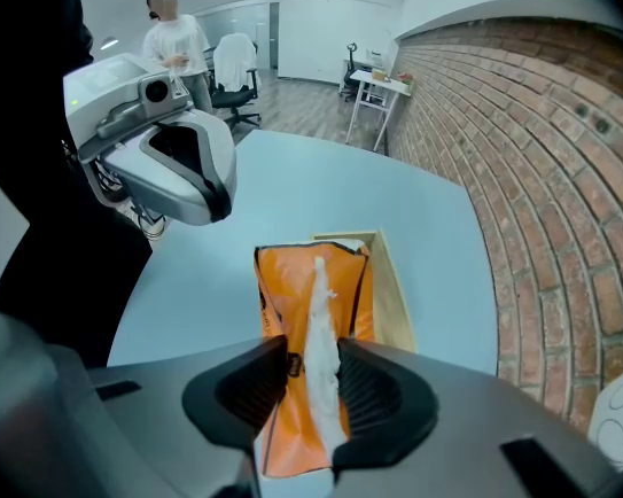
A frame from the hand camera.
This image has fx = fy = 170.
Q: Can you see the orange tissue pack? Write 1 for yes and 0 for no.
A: 1
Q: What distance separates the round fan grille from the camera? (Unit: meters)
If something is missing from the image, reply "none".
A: none
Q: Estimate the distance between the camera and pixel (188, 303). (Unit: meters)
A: 0.272 m.
